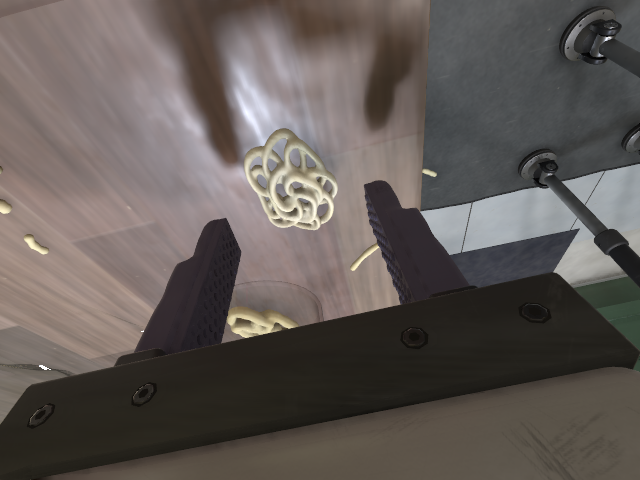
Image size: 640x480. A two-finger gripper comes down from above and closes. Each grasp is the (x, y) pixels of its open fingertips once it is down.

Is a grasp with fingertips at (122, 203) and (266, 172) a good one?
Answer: No

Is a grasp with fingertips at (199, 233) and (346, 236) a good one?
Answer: No

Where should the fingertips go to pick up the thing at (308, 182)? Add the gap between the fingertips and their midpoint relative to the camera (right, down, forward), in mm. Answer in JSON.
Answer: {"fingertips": [[239, 199], [355, 171]], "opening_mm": 63, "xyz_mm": [-12, -29, 178]}

